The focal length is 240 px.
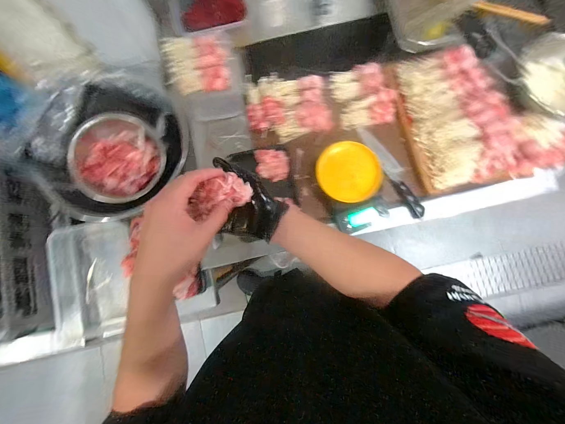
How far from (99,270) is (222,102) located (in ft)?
1.75

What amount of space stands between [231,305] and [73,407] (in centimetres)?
118.2

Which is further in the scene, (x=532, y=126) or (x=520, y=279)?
(x=520, y=279)

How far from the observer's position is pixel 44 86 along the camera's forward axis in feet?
1.75

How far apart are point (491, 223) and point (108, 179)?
5.795ft

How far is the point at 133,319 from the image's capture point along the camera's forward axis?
28.1 centimetres

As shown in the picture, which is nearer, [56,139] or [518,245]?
[56,139]

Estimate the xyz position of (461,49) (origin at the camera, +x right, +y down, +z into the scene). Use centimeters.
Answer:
(41.0, -37.4, 55.2)

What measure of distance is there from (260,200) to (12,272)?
603 mm

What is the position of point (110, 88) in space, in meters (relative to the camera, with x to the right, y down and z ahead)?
(-0.399, -0.287, 0.559)

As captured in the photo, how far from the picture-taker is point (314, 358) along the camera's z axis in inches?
14.19

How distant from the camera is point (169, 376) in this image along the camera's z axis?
0.32m

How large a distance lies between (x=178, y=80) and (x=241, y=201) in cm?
45.9

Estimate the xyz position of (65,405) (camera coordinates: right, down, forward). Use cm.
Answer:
(-101.7, 90.9, 112.8)

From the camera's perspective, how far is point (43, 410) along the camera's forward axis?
3.550ft

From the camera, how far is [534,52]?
1.954 feet

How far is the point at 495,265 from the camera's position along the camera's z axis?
135.6cm

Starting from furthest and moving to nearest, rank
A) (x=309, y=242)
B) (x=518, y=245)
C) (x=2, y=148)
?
(x=518, y=245) > (x=2, y=148) > (x=309, y=242)

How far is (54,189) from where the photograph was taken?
1.931ft

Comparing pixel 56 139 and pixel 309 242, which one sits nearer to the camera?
pixel 309 242

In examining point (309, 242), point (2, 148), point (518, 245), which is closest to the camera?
point (309, 242)

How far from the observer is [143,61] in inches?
23.06

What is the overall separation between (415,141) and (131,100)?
2.298ft
